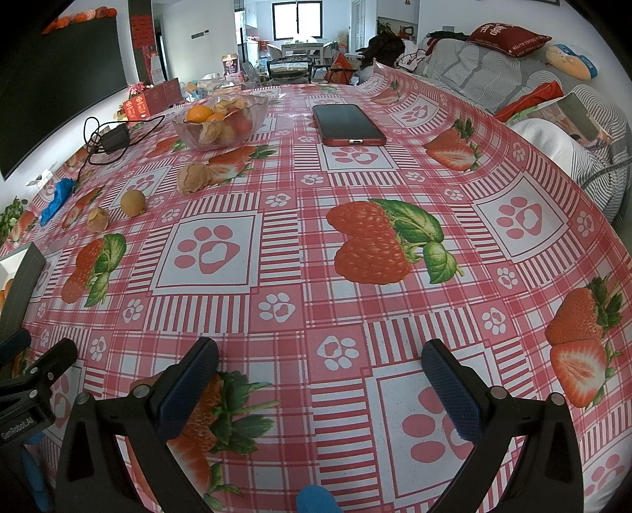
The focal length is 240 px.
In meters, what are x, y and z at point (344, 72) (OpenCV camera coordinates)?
(0.243, -1.848, 1.730)

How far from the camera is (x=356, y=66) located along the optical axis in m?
1.737

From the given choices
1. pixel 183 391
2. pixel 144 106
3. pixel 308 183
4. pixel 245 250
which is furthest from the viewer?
pixel 144 106

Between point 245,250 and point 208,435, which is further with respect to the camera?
point 245,250

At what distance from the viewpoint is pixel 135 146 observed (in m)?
0.320

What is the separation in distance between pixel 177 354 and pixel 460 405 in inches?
5.16

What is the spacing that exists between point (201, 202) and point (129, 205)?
76 millimetres

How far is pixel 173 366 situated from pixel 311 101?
0.463 metres

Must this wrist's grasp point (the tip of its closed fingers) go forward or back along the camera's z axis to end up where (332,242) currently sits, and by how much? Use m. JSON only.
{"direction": "forward", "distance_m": 0.026}

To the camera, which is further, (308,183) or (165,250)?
(308,183)

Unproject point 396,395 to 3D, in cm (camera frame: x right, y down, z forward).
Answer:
(3.6, 5.8, 9.8)

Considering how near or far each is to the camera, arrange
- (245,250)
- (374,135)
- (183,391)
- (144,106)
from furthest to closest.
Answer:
(144,106), (374,135), (245,250), (183,391)

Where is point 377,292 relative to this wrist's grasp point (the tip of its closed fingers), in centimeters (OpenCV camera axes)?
(3.2, -2.4, 0.3)

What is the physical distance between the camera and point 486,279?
0.134 meters

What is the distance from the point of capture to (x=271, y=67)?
0.718m

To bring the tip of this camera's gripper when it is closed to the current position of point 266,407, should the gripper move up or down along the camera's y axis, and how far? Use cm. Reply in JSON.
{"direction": "down", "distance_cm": 2.6}

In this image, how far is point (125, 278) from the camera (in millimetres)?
139

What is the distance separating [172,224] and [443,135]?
0.314 meters

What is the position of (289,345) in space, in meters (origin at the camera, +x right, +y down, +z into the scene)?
(-0.014, 0.037, 0.115)

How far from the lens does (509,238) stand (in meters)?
0.150

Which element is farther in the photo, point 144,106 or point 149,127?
point 144,106

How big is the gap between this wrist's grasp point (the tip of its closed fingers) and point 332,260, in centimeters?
4.6

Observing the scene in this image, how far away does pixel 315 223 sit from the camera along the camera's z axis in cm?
16.6

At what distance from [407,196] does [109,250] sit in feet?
0.865

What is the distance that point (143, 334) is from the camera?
113mm

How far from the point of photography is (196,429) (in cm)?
8.6

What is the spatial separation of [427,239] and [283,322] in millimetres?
110
